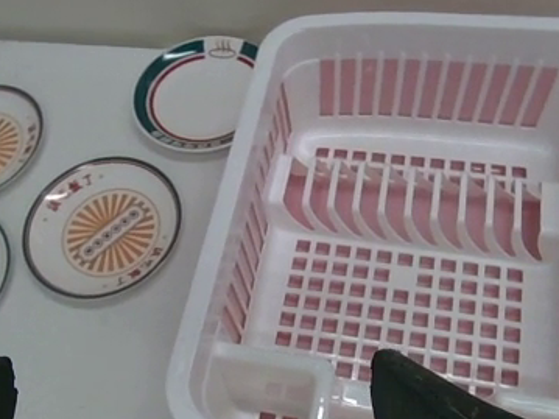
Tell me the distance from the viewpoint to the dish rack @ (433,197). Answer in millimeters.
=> I'd say 563 millimeters.
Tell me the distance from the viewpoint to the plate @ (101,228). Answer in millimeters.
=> I'd say 680 millimeters.
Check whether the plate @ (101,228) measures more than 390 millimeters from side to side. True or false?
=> false
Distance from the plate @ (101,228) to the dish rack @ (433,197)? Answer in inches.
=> roughly 13.6 inches
